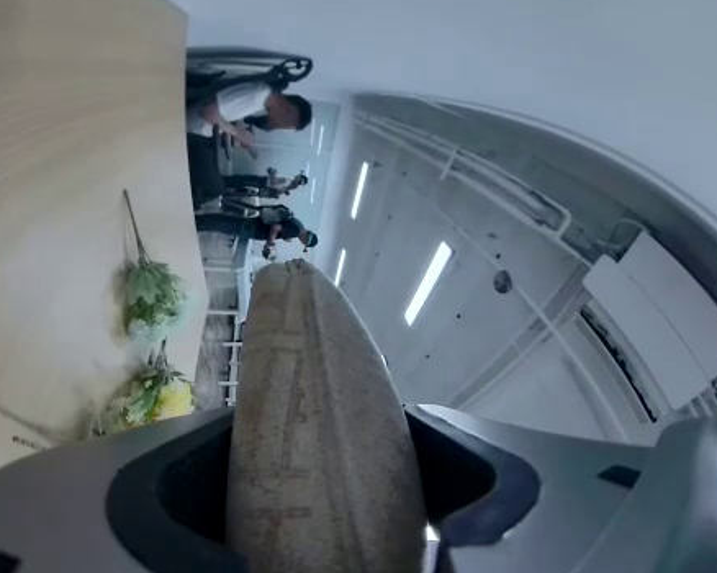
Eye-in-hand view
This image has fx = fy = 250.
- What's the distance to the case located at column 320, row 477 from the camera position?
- Approx. 2.2 in.
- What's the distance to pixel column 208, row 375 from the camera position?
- Approx. 141.2 in.
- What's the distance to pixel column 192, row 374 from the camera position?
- Approx. 26.3 in.
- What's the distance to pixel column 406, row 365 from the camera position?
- Approx. 168.9 in.
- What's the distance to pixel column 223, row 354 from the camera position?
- Approx. 181.5 in.
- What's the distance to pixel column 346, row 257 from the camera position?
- Approx. 233.6 in.
